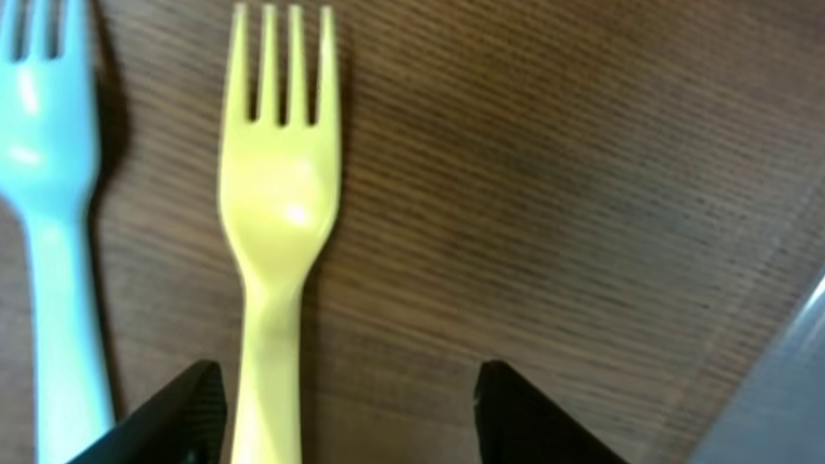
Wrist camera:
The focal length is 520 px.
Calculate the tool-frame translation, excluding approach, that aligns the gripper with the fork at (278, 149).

left: 15 mm and up: 34 mm

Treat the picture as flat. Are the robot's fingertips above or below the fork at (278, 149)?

below

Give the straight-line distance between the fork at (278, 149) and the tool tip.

about 49 mm

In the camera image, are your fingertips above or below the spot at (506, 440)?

above

